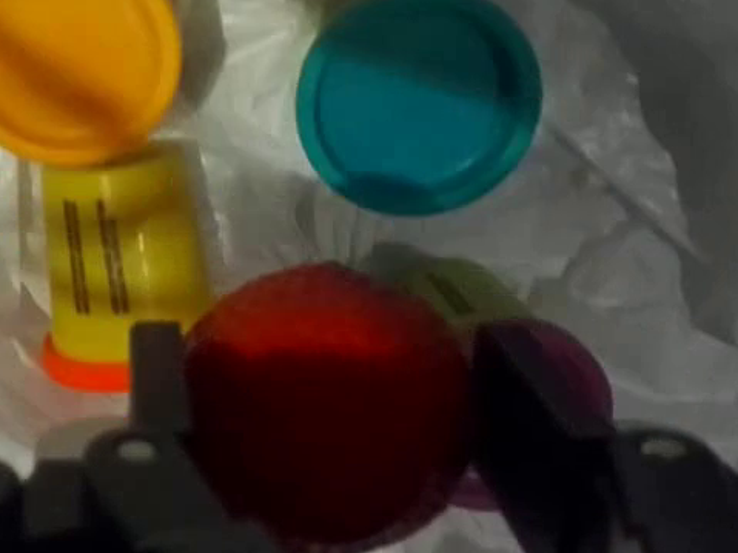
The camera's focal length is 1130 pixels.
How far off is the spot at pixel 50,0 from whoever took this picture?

23.1 cm

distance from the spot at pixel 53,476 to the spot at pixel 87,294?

15.2 cm

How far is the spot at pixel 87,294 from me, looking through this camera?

27.2 cm

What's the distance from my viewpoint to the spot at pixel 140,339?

15.4 cm

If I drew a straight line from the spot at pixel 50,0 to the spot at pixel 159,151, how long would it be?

5.9 cm

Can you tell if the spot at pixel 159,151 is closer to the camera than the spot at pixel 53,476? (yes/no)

no

